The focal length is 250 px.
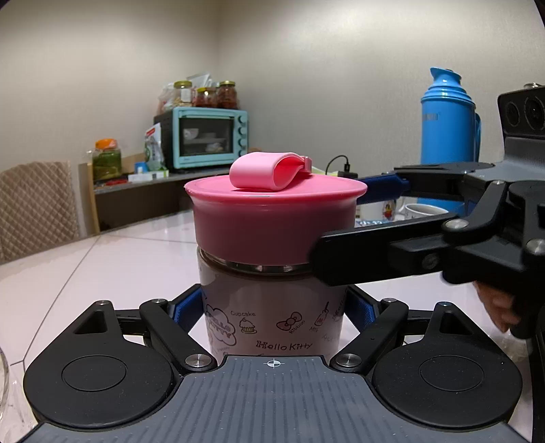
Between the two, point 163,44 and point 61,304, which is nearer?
point 61,304

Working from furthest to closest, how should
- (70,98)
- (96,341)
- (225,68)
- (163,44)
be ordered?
(225,68)
(163,44)
(70,98)
(96,341)

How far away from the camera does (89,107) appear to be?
0.929 m

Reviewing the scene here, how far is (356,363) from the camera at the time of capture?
0.198 feet

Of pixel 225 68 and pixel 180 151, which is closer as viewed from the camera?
pixel 180 151

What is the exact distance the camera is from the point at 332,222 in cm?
9.0

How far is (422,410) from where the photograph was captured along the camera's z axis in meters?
0.038

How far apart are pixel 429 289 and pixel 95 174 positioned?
1262 millimetres

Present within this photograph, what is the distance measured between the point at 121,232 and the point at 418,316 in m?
0.568

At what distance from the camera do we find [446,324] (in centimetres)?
7.6

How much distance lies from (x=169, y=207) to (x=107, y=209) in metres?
0.356

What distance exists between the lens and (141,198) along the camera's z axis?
1178mm

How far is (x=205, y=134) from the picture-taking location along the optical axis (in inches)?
47.93

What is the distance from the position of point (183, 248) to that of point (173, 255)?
0.031 meters

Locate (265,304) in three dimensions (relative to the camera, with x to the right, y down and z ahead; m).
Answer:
(-0.003, 0.030, 0.095)

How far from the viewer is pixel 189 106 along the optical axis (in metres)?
1.095

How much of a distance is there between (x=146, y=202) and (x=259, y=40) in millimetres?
1094

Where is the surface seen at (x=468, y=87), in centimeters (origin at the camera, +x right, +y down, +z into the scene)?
(74.3, -52.1, 64.3)

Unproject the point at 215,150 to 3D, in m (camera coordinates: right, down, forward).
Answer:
(-0.300, -0.392, 1.278)

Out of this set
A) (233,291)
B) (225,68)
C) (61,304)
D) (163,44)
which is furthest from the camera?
(225,68)

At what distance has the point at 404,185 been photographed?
0.162 meters

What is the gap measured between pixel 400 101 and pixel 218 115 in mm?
869

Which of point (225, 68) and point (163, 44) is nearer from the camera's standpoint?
point (163, 44)
